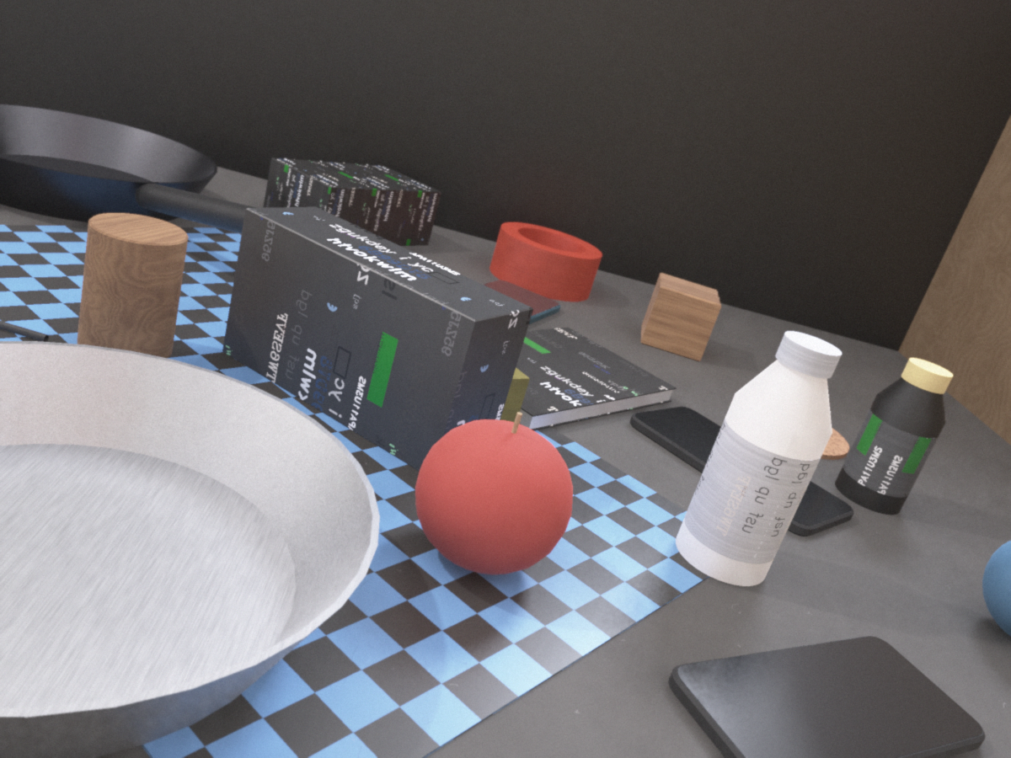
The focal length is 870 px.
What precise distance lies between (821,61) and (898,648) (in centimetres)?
74.1

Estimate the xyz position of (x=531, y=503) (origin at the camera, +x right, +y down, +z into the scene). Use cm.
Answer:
(1.1, 5.5, 38.9)

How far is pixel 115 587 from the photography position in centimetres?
34.0

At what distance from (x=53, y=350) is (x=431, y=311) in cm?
18.6

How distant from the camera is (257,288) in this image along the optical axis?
541 mm

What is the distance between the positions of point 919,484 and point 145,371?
0.58 meters

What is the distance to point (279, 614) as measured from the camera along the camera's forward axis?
352mm

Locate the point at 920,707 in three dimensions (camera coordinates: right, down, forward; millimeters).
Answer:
(194, 154, 408)

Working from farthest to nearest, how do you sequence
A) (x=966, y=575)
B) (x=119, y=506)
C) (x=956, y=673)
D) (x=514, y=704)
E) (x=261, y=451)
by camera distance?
1. (x=966, y=575)
2. (x=956, y=673)
3. (x=261, y=451)
4. (x=119, y=506)
5. (x=514, y=704)

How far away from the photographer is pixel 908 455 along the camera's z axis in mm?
608

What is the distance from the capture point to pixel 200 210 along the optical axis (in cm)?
67.1

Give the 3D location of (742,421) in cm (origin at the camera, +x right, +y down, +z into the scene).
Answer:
(12.4, 2.2, 45.7)

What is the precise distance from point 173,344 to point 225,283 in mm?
148

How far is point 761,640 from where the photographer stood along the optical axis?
1.436ft

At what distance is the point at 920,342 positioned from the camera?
107.7 cm

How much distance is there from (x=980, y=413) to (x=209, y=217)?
2.611ft

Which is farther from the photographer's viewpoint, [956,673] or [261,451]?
[956,673]

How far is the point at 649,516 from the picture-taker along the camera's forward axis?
0.52 metres

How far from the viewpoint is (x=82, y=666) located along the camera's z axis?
11.85 inches

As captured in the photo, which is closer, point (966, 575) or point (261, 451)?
point (261, 451)

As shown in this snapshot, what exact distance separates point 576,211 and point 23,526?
0.80 metres

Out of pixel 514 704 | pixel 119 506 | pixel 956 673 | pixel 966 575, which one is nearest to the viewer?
pixel 514 704

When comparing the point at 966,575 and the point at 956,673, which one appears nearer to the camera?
the point at 956,673
